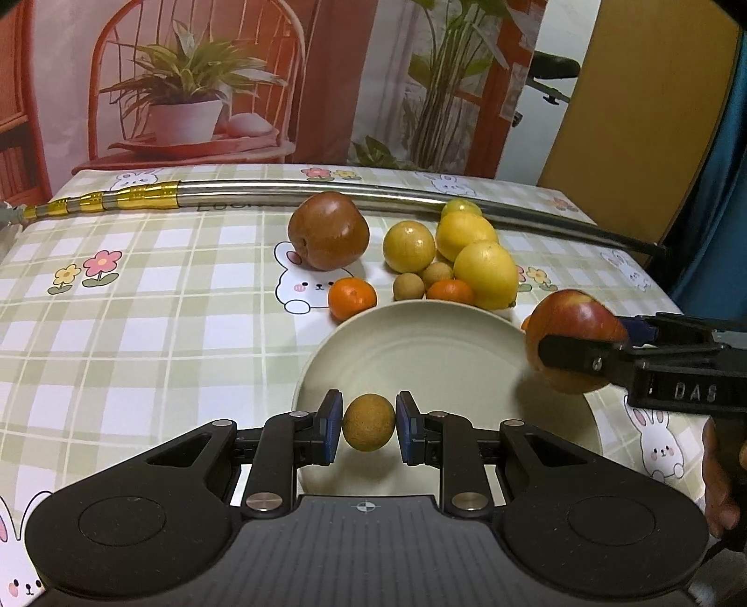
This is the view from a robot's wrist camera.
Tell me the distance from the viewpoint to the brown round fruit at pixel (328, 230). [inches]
That's 10.4 inches.
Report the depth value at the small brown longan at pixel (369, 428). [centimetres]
It's about 13.9 centimetres away.
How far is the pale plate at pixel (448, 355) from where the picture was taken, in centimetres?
About 24.5 centimetres from the camera.
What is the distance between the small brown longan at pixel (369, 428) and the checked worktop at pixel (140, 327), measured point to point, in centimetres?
The distance is about 19.0 centimetres.
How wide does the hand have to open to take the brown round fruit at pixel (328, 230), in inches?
Around 2.5 inches across.
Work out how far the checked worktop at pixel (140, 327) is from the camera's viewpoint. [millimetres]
The camera is 219 millimetres from the checked worktop at pixel (140, 327).
